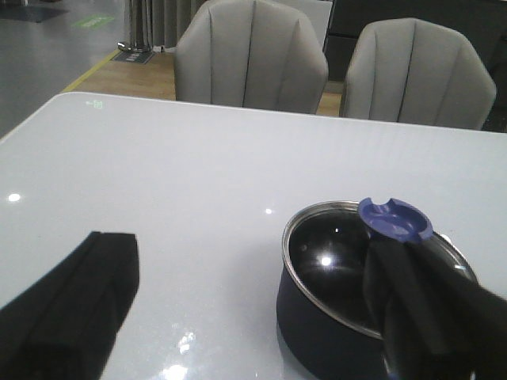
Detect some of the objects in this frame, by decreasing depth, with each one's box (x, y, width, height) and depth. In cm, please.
1. beige upholstered chair: [340, 18, 156, 111]; 129.4 cm
2. beige upholstered chair: [175, 0, 153, 113]; 128.6 cm

